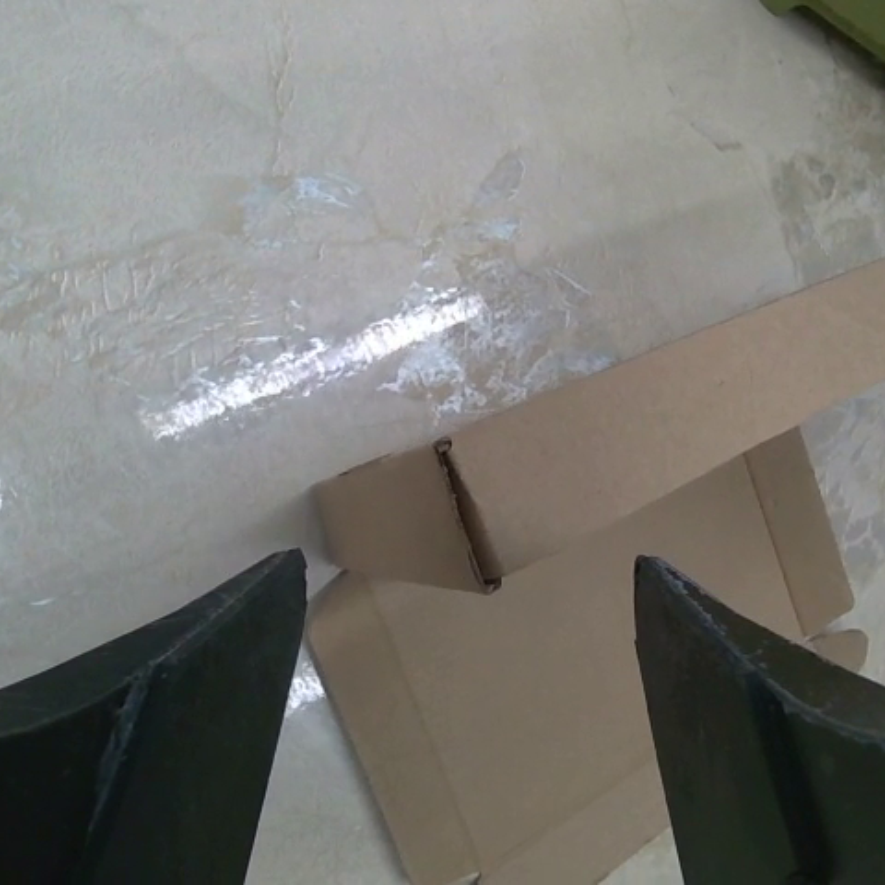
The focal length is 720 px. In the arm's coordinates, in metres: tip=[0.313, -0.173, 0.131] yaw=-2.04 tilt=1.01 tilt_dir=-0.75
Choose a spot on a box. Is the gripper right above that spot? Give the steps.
Box: pixel (491, 708)
Spot straight below the gripper: (466, 567)
Error right in the picture ≈ 0.060 m
Error up in the picture ≈ -0.061 m
Picture right, in the arm's axes = (cos(yaw), sin(yaw)) = (cos(-2.04), sin(-2.04)) = (-0.452, -0.892)
Picture up, in the arm's axes = (-sin(yaw), cos(yaw)) = (0.892, -0.452)
Move = error right · picture right + error up · picture up = 0.060 · (-0.452, -0.892) + (-0.061) · (0.892, -0.452) = (-0.082, -0.026) m
Goal = tip + move = (0.313, -0.173) + (-0.082, -0.026) = (0.231, -0.199) m
Distance to move = √((-0.082)² + (-0.026)²) = 0.086 m
Lined up (within 0.02 m)? 0.086 ≥ 0.02, so no
